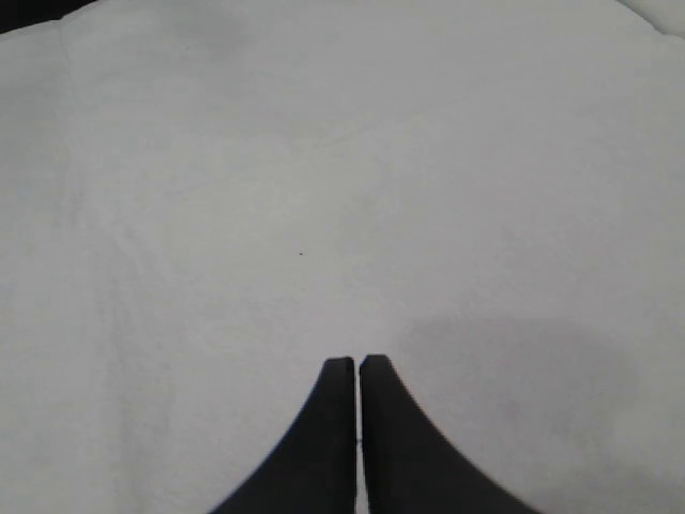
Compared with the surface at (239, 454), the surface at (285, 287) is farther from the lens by 4.4 centimeters.
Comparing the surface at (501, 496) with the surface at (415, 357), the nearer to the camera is the surface at (501, 496).
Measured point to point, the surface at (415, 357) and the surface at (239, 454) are 7.4 centimeters apart.
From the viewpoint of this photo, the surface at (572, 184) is 26.0 centimeters away.
